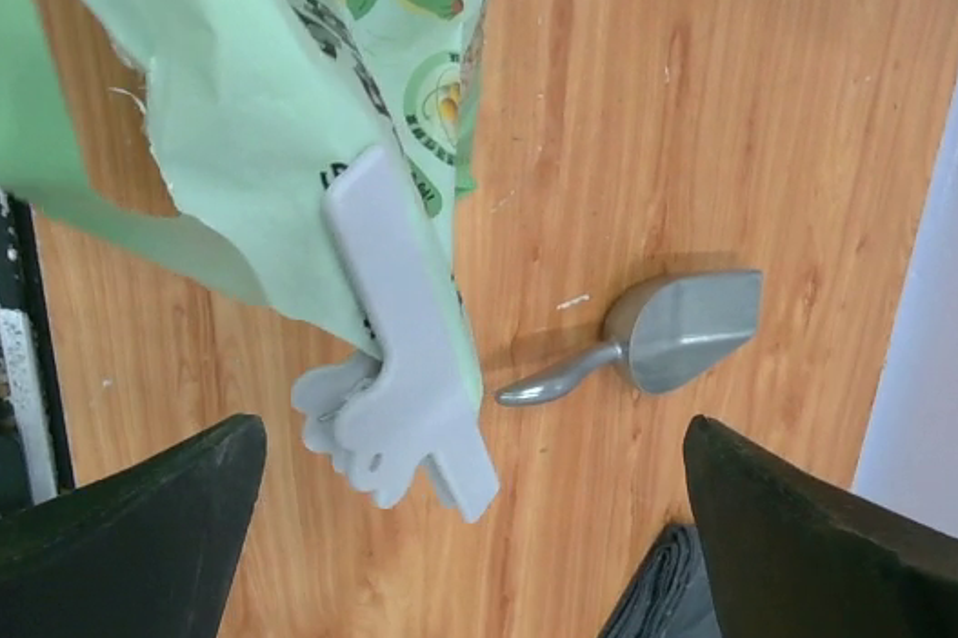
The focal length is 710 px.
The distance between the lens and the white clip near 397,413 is 7.4 inches.
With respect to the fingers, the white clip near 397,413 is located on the left.
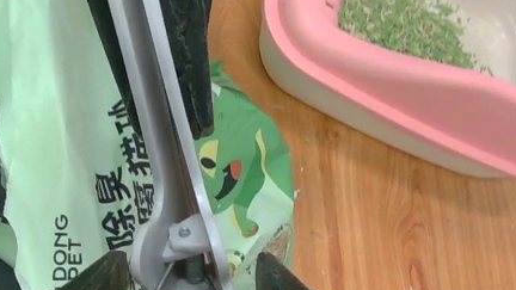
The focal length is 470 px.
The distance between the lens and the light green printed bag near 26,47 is 9.3 inches.
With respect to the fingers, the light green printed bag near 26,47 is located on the left.
